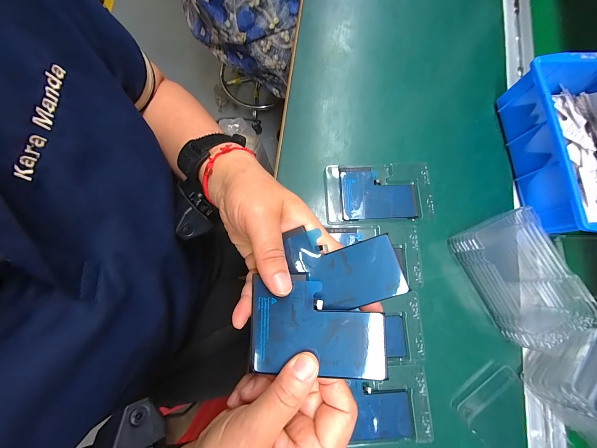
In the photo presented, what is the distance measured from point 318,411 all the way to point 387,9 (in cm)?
49.2

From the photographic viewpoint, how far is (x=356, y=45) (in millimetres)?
365

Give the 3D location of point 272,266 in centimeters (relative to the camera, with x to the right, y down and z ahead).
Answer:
(-1.7, 2.8, 16.8)

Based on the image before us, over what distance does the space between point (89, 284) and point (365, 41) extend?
429mm

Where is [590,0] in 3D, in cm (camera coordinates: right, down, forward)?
(51.5, -39.4, 45.6)

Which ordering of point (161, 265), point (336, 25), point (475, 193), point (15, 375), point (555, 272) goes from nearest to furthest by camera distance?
point (15, 375) → point (161, 265) → point (555, 272) → point (475, 193) → point (336, 25)

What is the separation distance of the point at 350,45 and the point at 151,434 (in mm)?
472

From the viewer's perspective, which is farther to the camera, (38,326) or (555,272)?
(555,272)

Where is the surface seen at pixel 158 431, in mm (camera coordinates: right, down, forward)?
(-97, 143, 179)

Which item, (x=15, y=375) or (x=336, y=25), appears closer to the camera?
(x=15, y=375)

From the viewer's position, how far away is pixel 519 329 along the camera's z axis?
258 mm

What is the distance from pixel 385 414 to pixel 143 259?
0.913ft

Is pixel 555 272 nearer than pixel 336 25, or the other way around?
pixel 555 272

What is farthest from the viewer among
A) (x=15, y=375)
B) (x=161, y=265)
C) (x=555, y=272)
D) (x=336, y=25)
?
(x=336, y=25)

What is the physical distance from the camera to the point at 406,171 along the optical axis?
1.040 ft

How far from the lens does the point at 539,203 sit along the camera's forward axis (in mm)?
287

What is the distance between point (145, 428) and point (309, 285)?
14.7 cm

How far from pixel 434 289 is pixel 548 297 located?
0.11 metres

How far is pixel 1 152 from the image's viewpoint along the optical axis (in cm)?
13.7

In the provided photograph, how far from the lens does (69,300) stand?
0.17 metres

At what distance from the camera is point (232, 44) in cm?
64.9

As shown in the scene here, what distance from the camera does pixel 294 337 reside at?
173mm

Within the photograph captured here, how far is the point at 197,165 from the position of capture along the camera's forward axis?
235 millimetres
